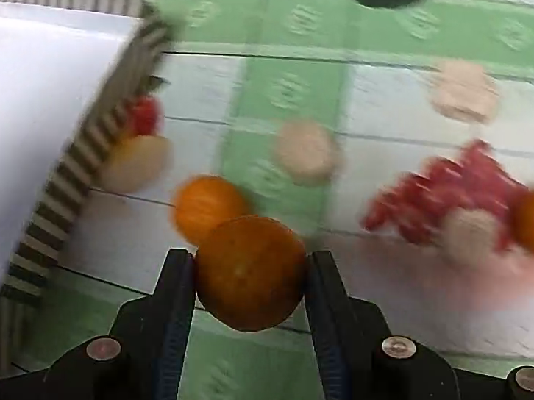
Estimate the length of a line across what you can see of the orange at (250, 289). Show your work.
True size ≈ 3.2 cm
Edge pixels: (250, 215), (250, 330)
Size in pixels = 330 - 215 = 115 px
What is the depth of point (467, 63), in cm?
19.6
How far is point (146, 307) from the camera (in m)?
0.092
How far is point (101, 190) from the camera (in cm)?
23.4
